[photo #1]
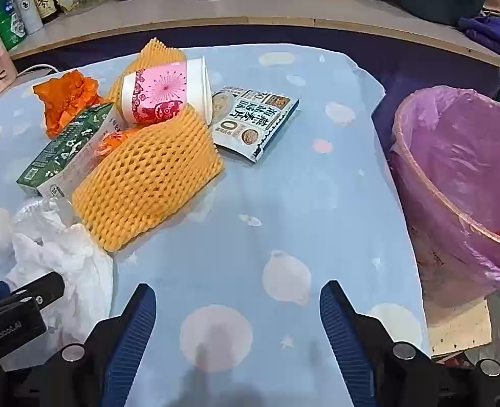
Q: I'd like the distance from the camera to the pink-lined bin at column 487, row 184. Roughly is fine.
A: 37 centimeters
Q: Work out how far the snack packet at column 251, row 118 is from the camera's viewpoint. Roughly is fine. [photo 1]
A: 30 centimeters
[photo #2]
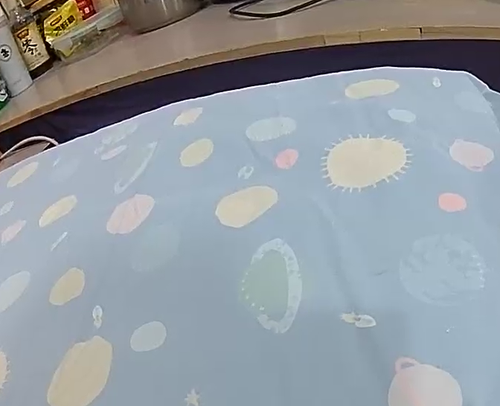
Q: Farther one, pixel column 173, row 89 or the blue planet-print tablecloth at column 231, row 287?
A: pixel column 173, row 89
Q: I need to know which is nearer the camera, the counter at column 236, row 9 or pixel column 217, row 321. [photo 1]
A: pixel column 217, row 321
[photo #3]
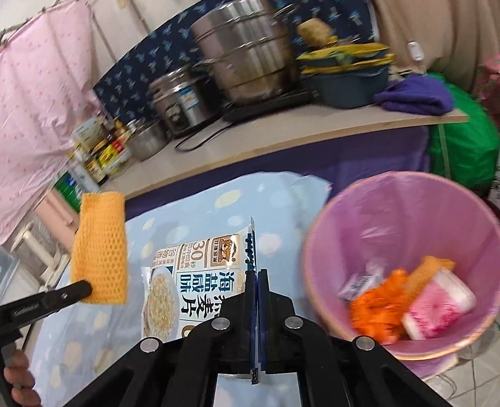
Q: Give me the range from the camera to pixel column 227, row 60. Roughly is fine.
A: 53 centimeters
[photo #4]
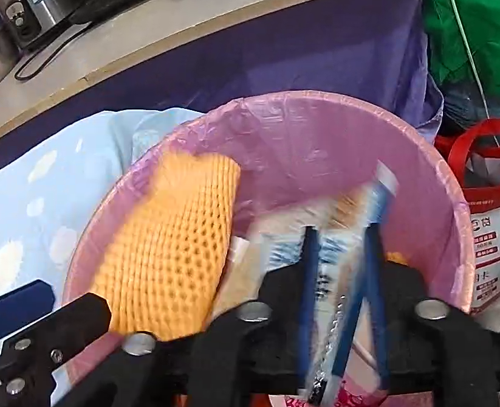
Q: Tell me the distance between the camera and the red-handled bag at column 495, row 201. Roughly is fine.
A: 55 centimeters
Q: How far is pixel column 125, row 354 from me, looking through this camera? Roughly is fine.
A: 7 centimeters
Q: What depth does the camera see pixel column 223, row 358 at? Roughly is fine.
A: 7 centimeters
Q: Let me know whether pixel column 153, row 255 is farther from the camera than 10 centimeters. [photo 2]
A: yep
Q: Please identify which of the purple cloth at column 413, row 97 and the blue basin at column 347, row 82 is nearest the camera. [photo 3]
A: the purple cloth
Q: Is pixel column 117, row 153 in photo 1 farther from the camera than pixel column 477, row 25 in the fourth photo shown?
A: nope
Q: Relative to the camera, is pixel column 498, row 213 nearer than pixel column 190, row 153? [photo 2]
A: yep
